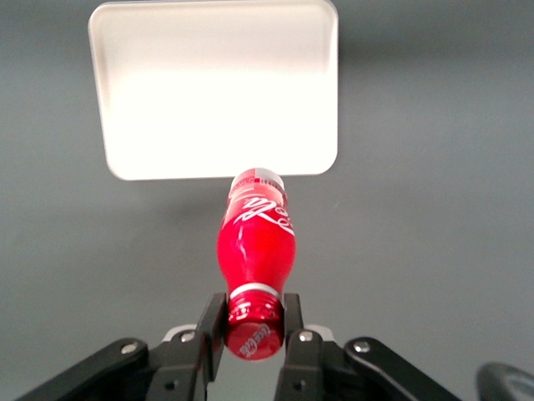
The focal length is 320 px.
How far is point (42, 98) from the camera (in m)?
0.52
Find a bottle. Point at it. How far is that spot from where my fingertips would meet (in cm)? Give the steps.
Where the fingertips would meet: at (250, 311), depth: about 15.5 cm
Bottle: at (254, 242), depth: about 18.3 cm
Forward = object depth - fingertip depth = 18.3 - 15.5 = 2.8 cm
Right of the fingertips: about 0.1 cm
Down from the fingertips: about -3.0 cm
Straight-line distance = sqrt(forward^2 + right^2 + down^2) = sqrt(2.8^2 + 0.1^2 + (-3.0)^2) = 4.1 cm
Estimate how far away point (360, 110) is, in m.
0.53
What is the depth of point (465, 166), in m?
0.56
